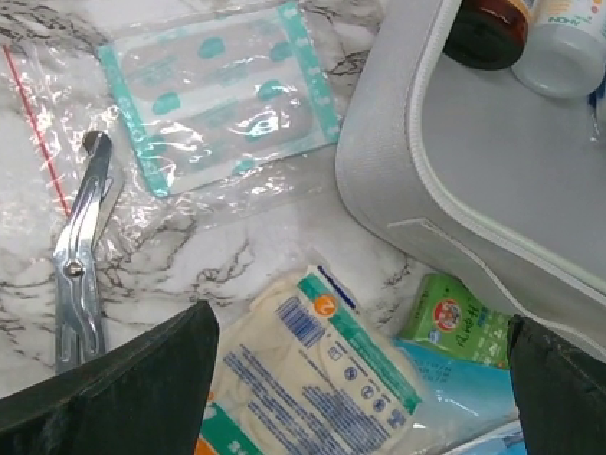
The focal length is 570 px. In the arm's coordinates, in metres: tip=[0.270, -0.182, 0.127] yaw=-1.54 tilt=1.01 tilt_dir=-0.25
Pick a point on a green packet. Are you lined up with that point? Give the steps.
Green packet: at (451, 324)
Going straight down, the gripper lands at: (268, 319)
Offset right in the picture ≈ 0.085 m
Offset up in the picture ≈ -0.004 m
Picture right, in the arm's axes = (cos(yaw), sin(yaw)) = (cos(-1.54), sin(-1.54)) = (0.031, -1.000)
Picture up, in the arm's axes = (-sin(yaw), cos(yaw)) = (1.000, 0.031)
Move = offset right * picture right + offset up * picture up = 0.085 * (0.031, -1.000) + (-0.004) * (1.000, 0.031) = (-0.001, -0.085) m
Target = tip + move = (0.270, -0.182) + (-0.001, -0.085) = (0.269, -0.267) m
Length of the move = sqrt((-0.001)^2 + (-0.085)^2) = 0.085 m
Lined up (within 0.02 m)? 0.085 >= 0.02, so no
